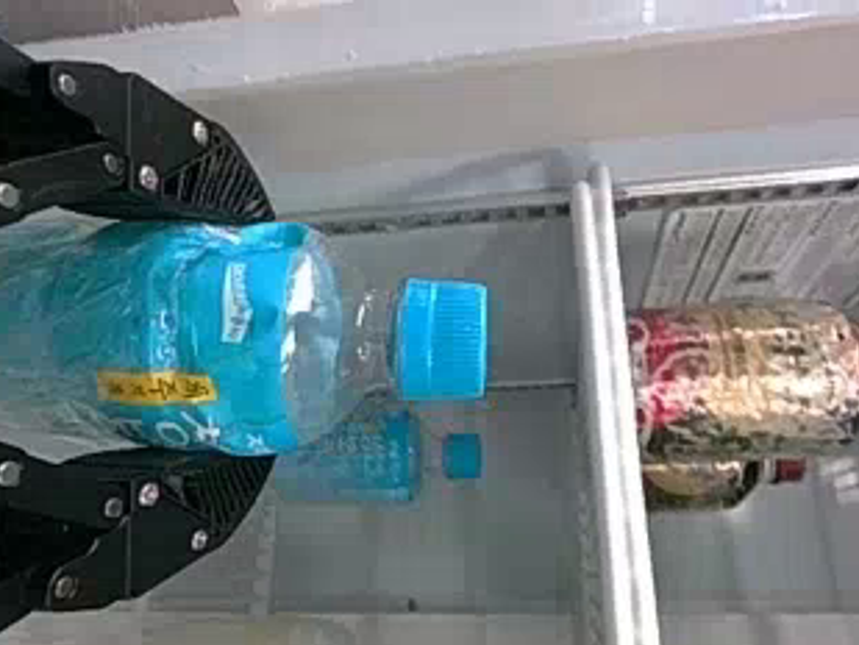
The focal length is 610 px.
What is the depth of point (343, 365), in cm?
15.9
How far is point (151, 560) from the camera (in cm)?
12.5
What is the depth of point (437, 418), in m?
0.572
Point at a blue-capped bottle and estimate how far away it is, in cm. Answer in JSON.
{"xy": [187, 337], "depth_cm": 13.9}
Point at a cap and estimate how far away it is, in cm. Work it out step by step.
Pixel: (440, 365)
Opposite edges: (398, 339), (485, 339)
Size in pixels = 485 − 398 = 87 px
True size ≈ 2.3 cm
Distance = focal length × true size ÷ size in pixels = 610 × 2.3 ÷ 87 = 16.1 cm
